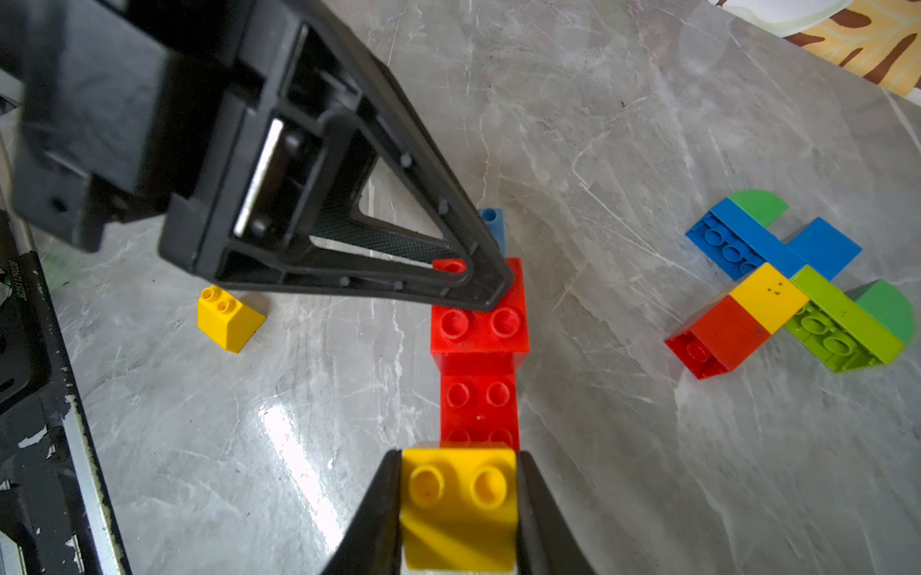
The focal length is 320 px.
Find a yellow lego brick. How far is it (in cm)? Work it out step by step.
Position in the image: (228, 320)
Edges: (212, 339), (237, 300)
Apparent size = sqrt((237 - 212)**2 + (339 - 300)**2) = 46 px
Real size ~ 3.4 cm
Depth = focal length * real size / apparent size = 320 * 3.4 / 46 = 23.7 cm
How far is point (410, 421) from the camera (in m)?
0.22
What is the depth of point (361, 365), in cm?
23.7
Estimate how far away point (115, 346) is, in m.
0.25
